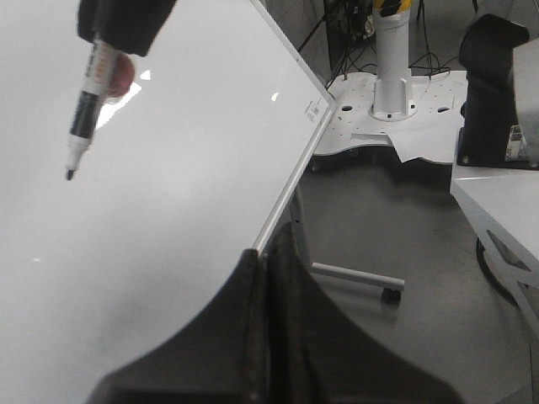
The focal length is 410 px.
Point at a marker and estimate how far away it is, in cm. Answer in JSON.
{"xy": [104, 55], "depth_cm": 24.7}
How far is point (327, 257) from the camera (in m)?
1.49
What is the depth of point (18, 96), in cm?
41.1
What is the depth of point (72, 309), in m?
0.39
